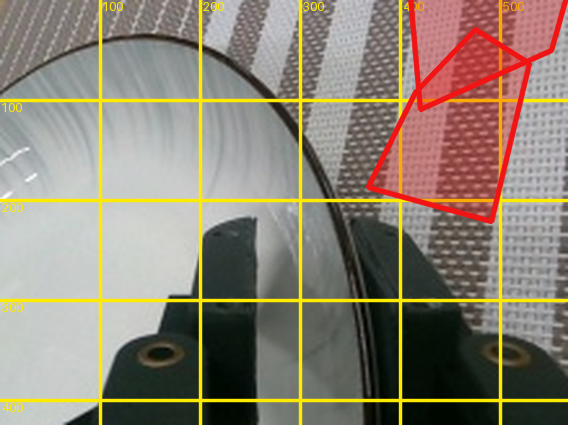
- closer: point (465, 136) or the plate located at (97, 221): point (465, 136)
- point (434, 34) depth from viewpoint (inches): 5
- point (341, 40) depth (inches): 6
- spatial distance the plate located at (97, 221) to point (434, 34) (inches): 4
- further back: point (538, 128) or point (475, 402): point (538, 128)
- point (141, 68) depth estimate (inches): 5
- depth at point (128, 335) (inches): 5
